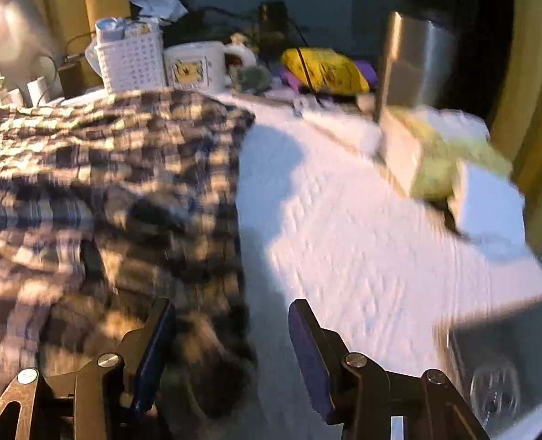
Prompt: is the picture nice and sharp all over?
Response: no, it's fairly soft and blurry, with streaky marks across much of it.

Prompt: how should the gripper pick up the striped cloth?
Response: pinch a fold and lift gently

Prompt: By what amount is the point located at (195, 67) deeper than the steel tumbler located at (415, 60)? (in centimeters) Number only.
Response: 13.4

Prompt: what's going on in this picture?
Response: a gripper with two dark fingers is over a white surface with a rumpled dark and light striped cloth on the left and assorted household items along the back and right.

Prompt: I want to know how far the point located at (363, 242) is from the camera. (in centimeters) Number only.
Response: 18.1

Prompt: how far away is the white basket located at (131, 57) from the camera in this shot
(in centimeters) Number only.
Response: 31.6

